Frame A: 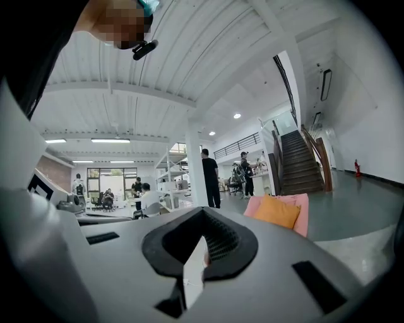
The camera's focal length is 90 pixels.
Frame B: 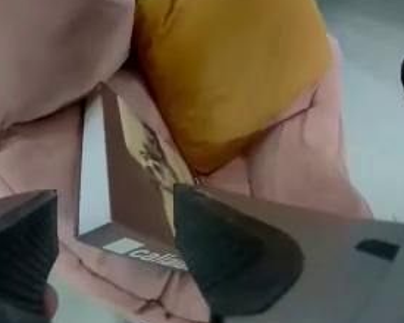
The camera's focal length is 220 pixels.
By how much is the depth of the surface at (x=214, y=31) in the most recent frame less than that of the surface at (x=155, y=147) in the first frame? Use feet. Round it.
13 ft

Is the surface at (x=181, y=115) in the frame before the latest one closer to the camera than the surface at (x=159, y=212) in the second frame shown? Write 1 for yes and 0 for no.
0

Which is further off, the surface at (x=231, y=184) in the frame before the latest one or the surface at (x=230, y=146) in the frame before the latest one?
The surface at (x=230, y=146) in the frame before the latest one

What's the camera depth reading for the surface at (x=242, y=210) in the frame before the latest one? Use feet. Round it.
7 ft

